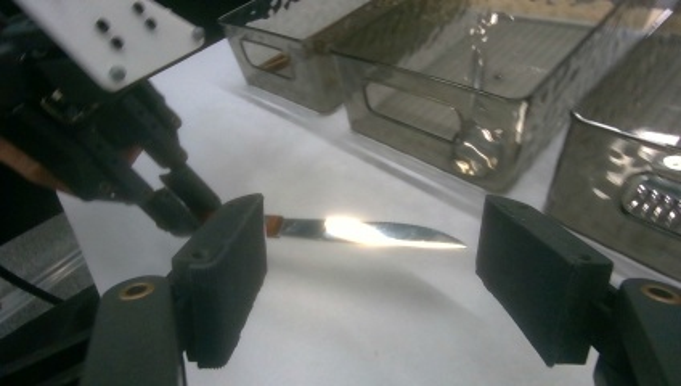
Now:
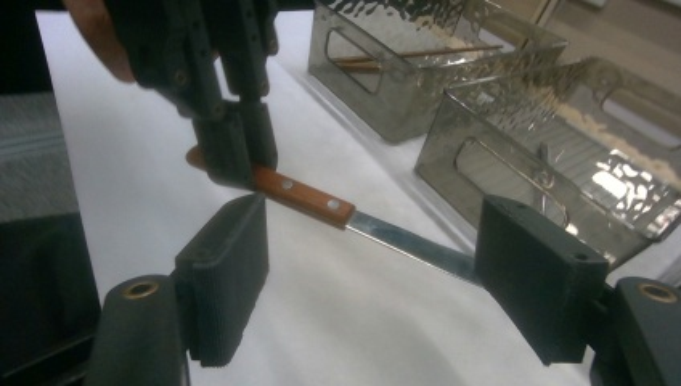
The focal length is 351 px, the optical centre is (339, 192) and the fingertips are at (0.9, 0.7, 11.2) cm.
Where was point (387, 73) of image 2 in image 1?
[293, 57]
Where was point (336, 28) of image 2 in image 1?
[244, 37]
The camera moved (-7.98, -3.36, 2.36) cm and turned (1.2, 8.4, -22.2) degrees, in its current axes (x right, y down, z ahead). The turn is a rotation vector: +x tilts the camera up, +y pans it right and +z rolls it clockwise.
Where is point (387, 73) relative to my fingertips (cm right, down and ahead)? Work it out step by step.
Match in image 1: (293, 57)
Lens distortion: small
With the camera's turn undone = (293, 57) rotated by (-1.2, -8.4, 22.2) degrees = (296, 45)
Parallax in x = 296 − 387 = -91 px
Pixels from centre = 296 − 339 = -43 px
Depth = (focal length × move right − pixels from centre × move ahead) / parallax = (351 × (-7.98) − (-43) × 2.36) / (-91) = (-2800.98 − (-101.48)) / (-91) = -2699.5 / (-91) = 29.7 cm
Right of the camera = (x − centre x) × depth / focal length = (387 − 339) × 29.7 / 351 = 4.1 cm
Down from the camera = (y − centre y) × depth / focal length = (73 − 192) × 29.7 / 351 = -10.1 cm
From the fingertips = (right, down, depth) − fingertips = (4.1, -10.1, 29.7) − (0.9, 0.7, 11.2) = (3.2, -10.8, 18.5) cm
Between the fingers? no
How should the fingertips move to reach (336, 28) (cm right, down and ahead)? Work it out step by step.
Match in image 1: (244, 37)
Lens distortion: small
With the camera's turn undone = (244, 37) rotated by (-1.2, -8.4, 22.2) degrees = (257, 5)
Parallax in x = 257 − 336 = -79 px
Pixels from centre = 257 − 339 = -82 px
Depth = (focal length × move right − pixels from centre × move ahead) / parallax = (351 × (-7.98) − (-82) × 2.36) / (-79) = (-2800.98 − (-193.52)) / (-79) = -2607.46 / (-79) = 33.0 cm
Right of the camera ≈ -0.3 cm
Down from the camera ≈ -15.6 cm
From the fingertips = (right, down, depth) − fingertips = (-0.3, -15.6, 33.0) − (0.9, 0.7, 11.2) = (-1.2, -16.3, 21.8) cm
Between the fingers? no
